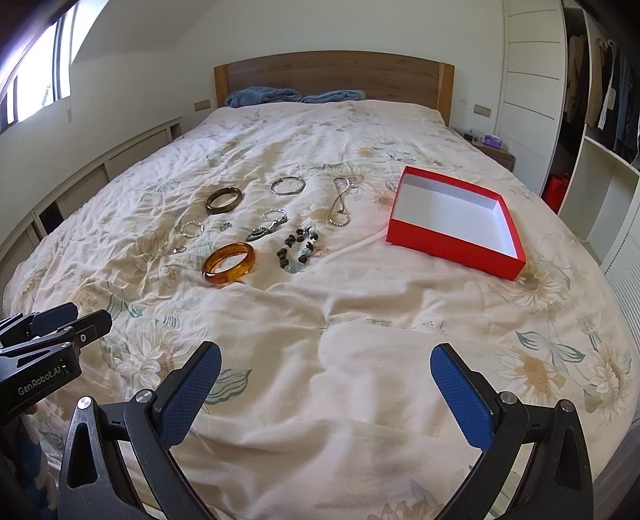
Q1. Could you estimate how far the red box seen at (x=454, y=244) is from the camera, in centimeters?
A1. It's 28.4 cm away.

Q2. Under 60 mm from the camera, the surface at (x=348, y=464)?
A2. No

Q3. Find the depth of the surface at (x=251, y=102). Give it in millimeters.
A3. 1311 mm or so.

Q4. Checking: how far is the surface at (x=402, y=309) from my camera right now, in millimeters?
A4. Somewhere near 246 mm.

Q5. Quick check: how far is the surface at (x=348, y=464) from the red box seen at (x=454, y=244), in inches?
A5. Approximately 10.8 in.

